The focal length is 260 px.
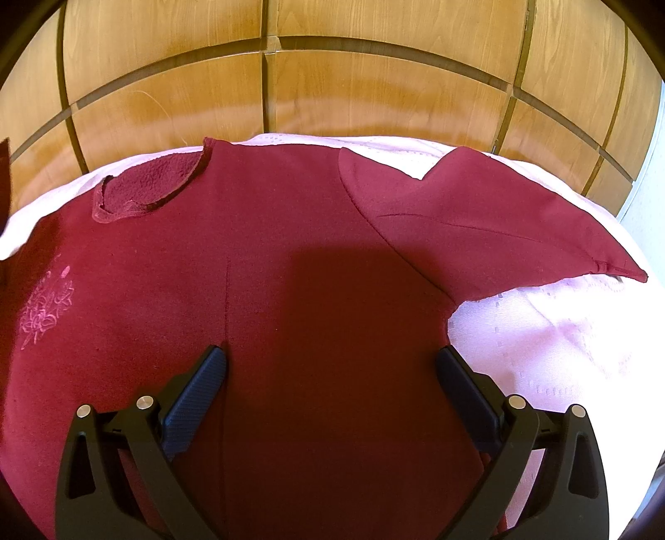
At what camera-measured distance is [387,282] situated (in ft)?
0.417

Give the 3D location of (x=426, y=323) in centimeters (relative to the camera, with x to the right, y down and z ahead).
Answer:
(4.5, 2.3, 11.5)

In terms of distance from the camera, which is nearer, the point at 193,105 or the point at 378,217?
the point at 378,217

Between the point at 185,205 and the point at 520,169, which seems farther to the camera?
the point at 520,169

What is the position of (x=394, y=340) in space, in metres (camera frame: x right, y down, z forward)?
(0.028, 0.029, 0.109)

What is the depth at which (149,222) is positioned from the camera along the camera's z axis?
0.147 m

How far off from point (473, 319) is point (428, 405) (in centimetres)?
6.1

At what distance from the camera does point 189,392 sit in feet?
0.229

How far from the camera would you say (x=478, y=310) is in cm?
13.2

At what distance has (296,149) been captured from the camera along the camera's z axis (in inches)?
8.21

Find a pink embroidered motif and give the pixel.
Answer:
[44,312]

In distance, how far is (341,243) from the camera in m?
0.141

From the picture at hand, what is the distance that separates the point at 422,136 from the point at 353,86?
0.460 feet

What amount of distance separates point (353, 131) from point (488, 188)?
253 millimetres

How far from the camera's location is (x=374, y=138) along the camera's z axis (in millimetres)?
307

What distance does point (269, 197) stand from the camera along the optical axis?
0.162 m

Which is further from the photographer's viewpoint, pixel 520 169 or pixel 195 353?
pixel 520 169

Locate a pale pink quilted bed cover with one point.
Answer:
(561, 332)

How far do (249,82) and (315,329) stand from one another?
34.1cm
